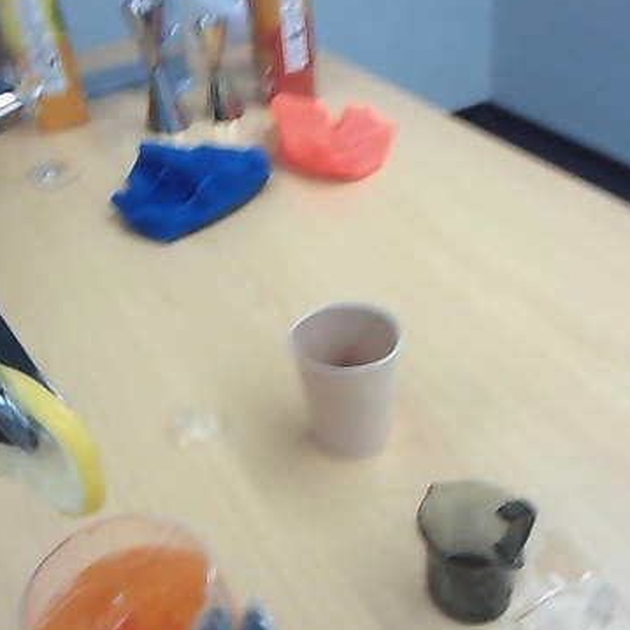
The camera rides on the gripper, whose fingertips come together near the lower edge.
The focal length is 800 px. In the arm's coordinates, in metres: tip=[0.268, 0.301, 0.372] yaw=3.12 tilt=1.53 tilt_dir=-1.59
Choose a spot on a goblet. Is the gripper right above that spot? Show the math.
Goblet: at (114, 616)
Going straight down, the gripper lands: below the image
Error right in the image ≈ -0.070 m
Error up in the image ≈ 0.113 m
Image right, in the arm's axes = (cos(yaw), sin(yaw)) = (cos(3.12), sin(3.12)) = (-1.000, 0.022)
Image up, in the arm's axes = (-sin(yaw), cos(yaw)) = (-0.022, -1.000)
Move = error right * image right + error up * image up = -0.070 * (-1.000, 0.022) + 0.113 * (-0.022, -1.000) = (0.068, -0.115) m
Target = tip + move = (0.268, 0.301) + (0.068, -0.115) = (0.336, 0.186) m
Length of the move = sqrt(0.068^2 + (-0.115)^2) = 0.134 m
Lined up (within 0.02 m)? 0.134 >= 0.02, so no
